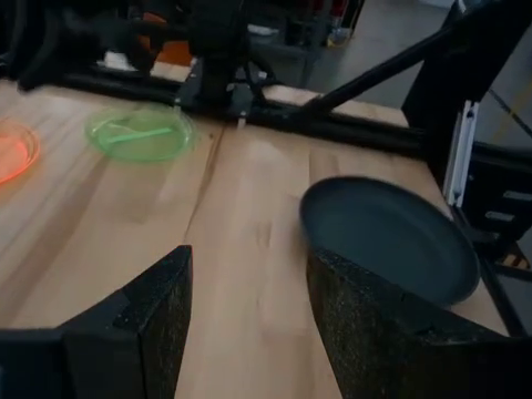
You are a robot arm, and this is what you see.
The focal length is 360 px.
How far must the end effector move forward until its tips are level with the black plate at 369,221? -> 31.3 cm
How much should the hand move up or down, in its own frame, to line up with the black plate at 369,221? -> Down: 11.7 cm
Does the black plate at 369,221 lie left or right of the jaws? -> Right
